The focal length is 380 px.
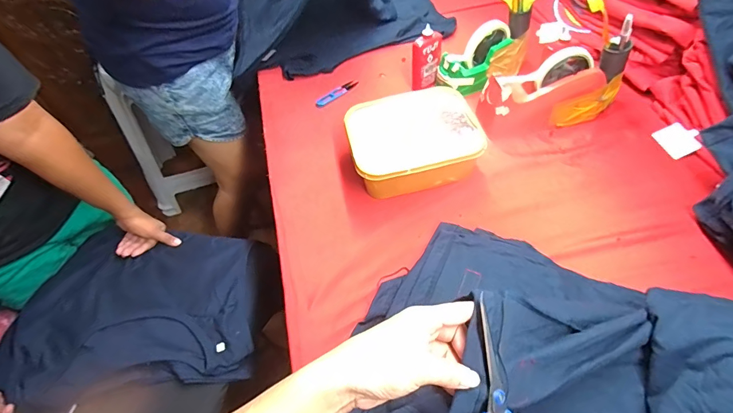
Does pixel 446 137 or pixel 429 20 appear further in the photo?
pixel 429 20

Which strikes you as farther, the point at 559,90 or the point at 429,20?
the point at 429,20

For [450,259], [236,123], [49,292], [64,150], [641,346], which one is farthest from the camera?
[236,123]

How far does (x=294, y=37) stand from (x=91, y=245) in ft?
2.055

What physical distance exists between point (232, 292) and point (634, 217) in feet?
2.210

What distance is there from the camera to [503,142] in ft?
2.098

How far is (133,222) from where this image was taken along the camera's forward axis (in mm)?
760

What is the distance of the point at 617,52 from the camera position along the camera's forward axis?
0.594 meters

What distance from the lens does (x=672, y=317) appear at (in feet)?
1.224

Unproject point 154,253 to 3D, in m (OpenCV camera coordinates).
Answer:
(-0.439, 0.098, 0.796)

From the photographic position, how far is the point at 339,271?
54.5 cm

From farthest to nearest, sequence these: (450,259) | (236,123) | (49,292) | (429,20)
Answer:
1. (236,123)
2. (429,20)
3. (49,292)
4. (450,259)

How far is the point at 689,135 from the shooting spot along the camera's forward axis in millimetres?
601

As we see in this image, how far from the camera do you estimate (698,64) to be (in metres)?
0.563

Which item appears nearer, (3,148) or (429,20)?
(3,148)

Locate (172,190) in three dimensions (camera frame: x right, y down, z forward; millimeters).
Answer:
(-851, -69, 1680)

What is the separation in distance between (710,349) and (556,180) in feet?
0.978

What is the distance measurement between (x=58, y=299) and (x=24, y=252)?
103mm

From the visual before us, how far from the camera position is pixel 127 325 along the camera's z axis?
2.240 ft

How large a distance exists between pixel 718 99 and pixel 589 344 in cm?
44.5

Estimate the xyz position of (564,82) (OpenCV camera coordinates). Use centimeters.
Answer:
(31.6, -19.8, 61.4)

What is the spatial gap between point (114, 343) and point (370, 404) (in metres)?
0.571

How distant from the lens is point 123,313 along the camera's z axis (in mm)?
698
